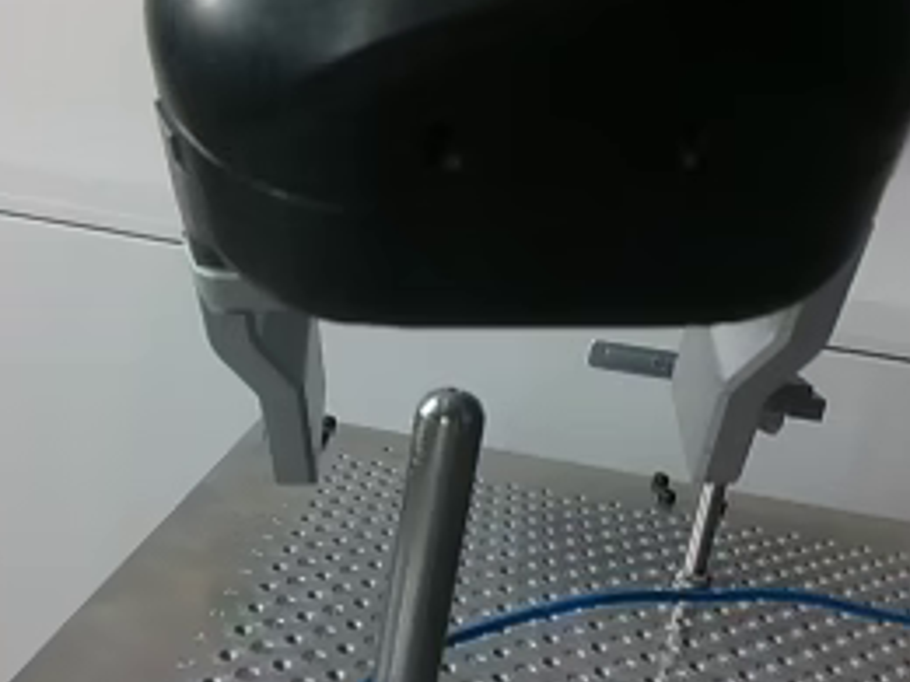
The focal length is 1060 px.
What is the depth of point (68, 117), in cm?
136.0
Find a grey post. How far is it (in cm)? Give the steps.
Location: (453, 414)
Edge pixels: (390, 585), (449, 595)
Size in pixels = √((449 - 390)² + (595 - 585)²) = 60 px
Actual size ≈ 1.0 cm
Distance from the camera = focal length · actual size / size in pixels = 1060 · 1.0 / 60 = 17.7 cm
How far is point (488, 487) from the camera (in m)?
0.606
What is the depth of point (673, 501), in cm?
62.9
